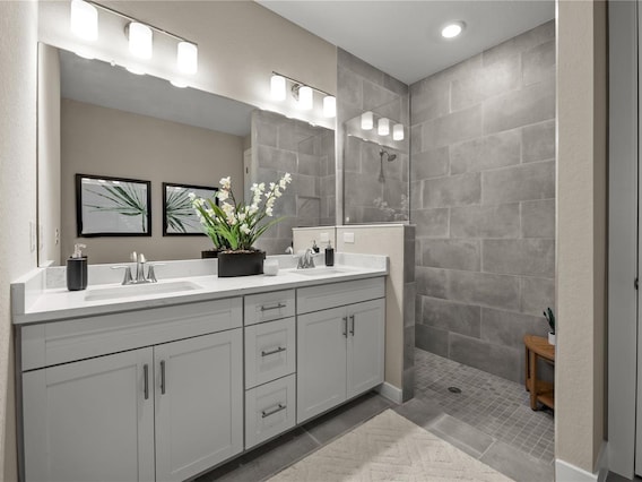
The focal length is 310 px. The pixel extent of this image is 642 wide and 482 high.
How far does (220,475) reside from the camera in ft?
4.85

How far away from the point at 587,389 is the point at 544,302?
3.75 ft

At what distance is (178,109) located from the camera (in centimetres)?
190

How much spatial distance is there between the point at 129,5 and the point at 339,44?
1.62 m

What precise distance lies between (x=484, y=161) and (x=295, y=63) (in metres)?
1.77

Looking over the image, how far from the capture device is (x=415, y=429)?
5.89 feet

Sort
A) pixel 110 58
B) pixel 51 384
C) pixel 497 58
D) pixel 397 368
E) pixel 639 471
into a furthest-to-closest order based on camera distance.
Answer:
pixel 497 58 > pixel 397 368 > pixel 110 58 > pixel 639 471 > pixel 51 384

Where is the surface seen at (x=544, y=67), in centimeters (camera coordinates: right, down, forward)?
(168, -131, 223)

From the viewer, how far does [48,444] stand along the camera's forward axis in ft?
3.53

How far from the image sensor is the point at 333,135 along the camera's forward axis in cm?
268

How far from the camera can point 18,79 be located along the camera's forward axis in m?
1.09

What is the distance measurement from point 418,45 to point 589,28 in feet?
5.44

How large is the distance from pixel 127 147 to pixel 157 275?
72cm

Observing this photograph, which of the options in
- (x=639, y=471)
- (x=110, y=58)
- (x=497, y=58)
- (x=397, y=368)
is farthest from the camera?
(x=497, y=58)

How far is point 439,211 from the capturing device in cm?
291

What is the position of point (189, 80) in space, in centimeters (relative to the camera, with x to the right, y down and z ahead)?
(-81, -100, 196)

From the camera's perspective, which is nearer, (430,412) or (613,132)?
(613,132)

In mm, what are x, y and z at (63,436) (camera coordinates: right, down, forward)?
(-876, 667, 1100)

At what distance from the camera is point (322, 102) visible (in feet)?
8.68

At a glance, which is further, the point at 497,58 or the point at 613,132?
the point at 497,58

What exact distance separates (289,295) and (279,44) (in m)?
1.97

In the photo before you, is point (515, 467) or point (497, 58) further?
point (497, 58)

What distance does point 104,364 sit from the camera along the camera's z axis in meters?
1.16
